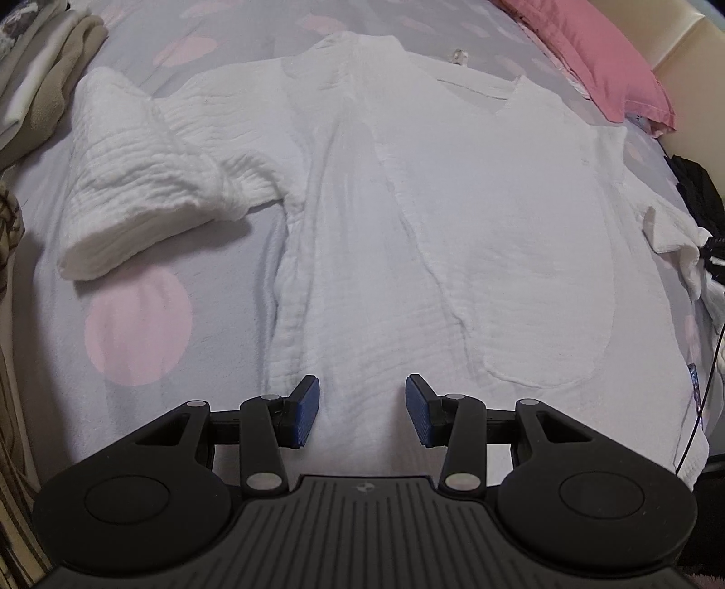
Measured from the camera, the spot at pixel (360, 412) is 161 mm away.
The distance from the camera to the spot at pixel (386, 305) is 193 mm.
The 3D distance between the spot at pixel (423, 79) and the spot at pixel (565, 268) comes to 245 mm.
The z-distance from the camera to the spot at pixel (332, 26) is 306 mm.
